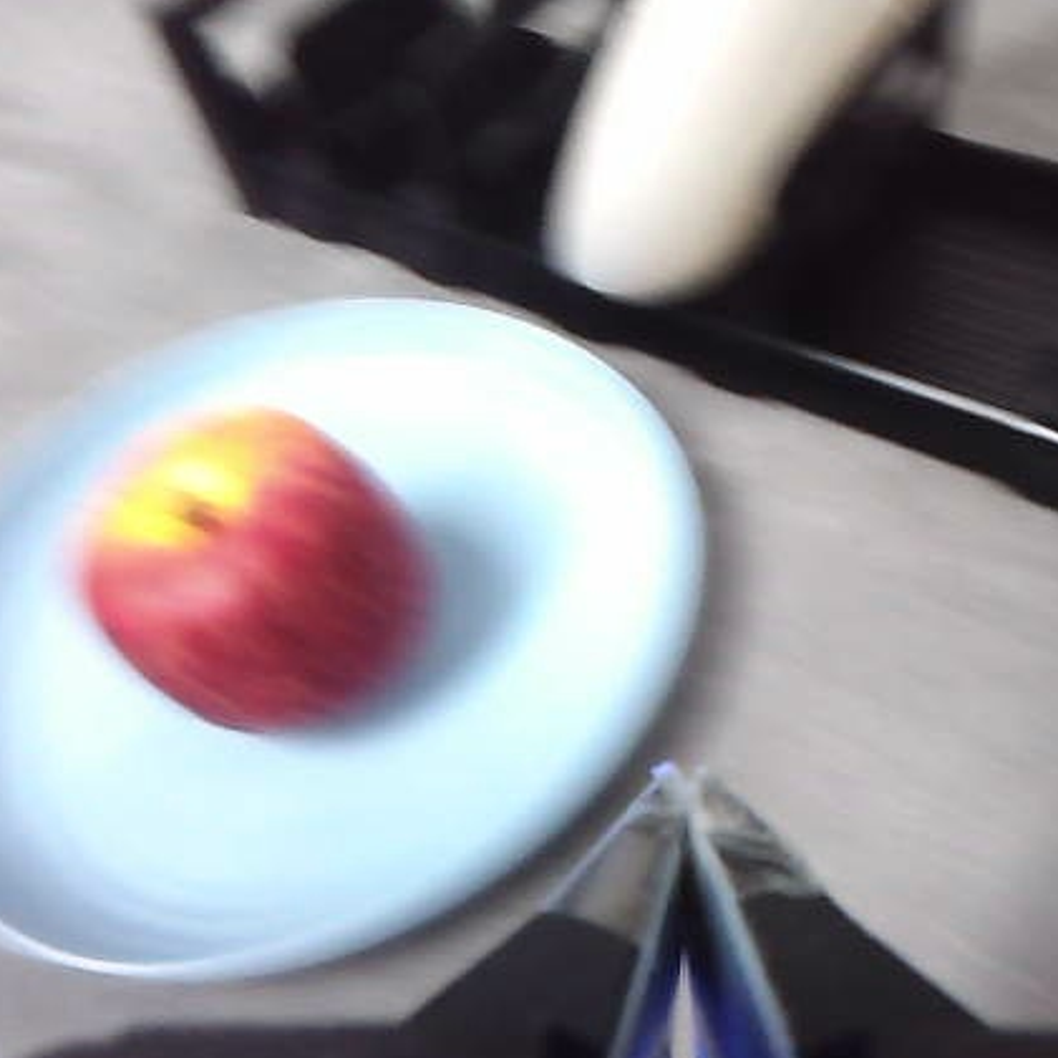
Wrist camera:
1. which is tinier in reality, the apple or the blue plate at column 117, row 832?
the apple
2. Which way, right or left, should the blue plate at column 117, row 832 be shifted to be centred horizontally in the image?
right
3. Toward the apple in the image: is the blue plate at column 117, row 832 moved up or down?
up
